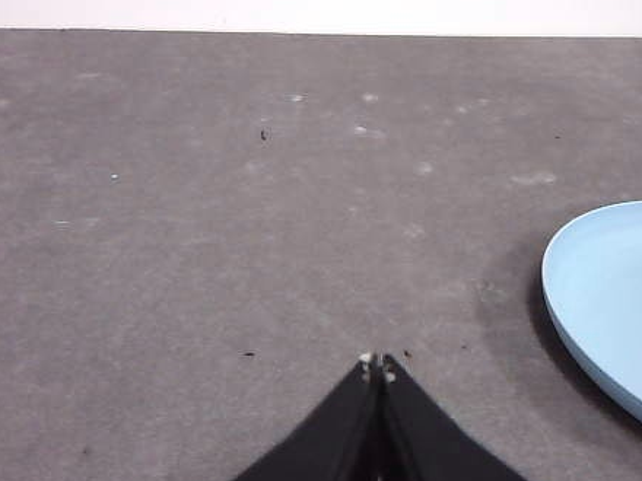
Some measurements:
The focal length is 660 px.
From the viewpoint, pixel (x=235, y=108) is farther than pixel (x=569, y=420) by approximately 28 centimetres.
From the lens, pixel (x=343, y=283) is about 35 centimetres away.
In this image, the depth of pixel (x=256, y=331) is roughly 32 centimetres.
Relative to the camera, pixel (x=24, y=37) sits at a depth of 70 centimetres.
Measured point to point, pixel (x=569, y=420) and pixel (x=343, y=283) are 13 centimetres apart.
